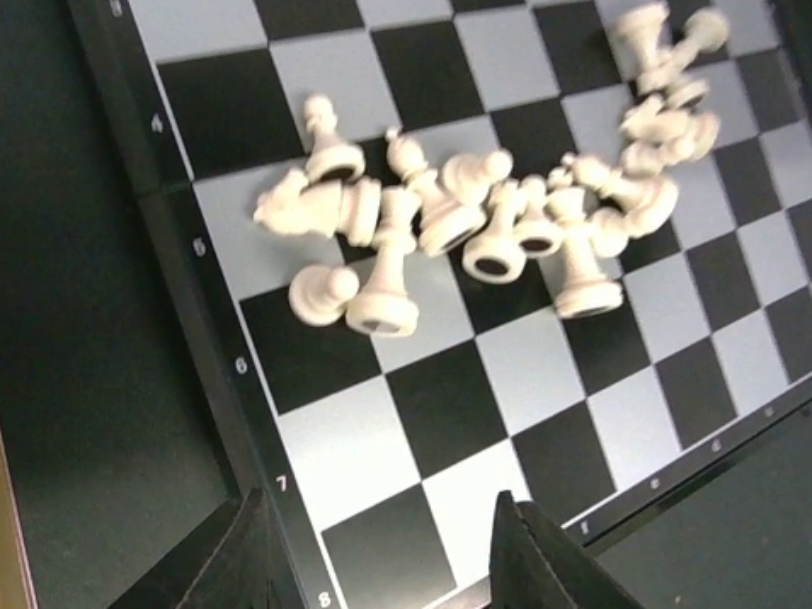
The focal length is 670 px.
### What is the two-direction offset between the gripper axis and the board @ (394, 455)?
Right 0.2 cm, down 4.4 cm

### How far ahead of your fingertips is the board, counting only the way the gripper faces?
Around 7.5 cm

